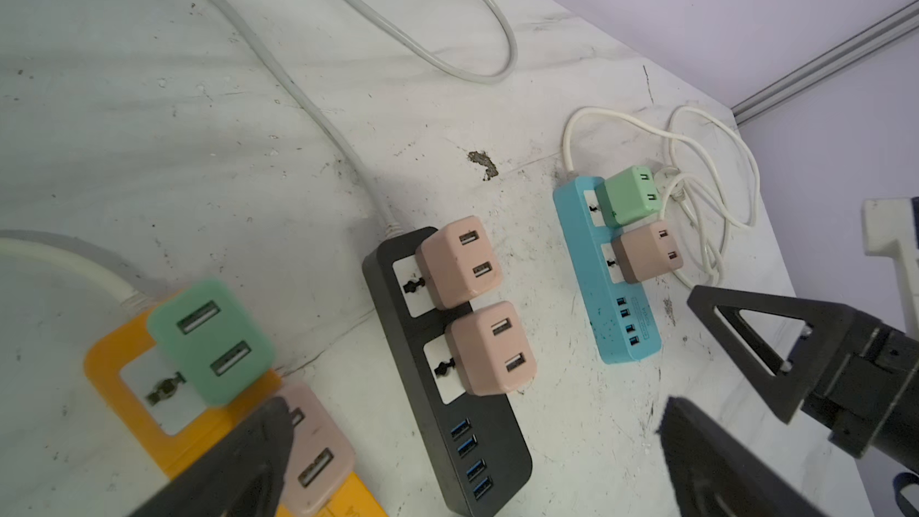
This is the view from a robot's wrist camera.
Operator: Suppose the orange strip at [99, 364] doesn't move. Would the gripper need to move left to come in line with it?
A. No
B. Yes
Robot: B
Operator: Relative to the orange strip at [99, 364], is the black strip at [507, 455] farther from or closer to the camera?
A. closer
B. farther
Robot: B
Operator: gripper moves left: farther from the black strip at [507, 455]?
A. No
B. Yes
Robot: B
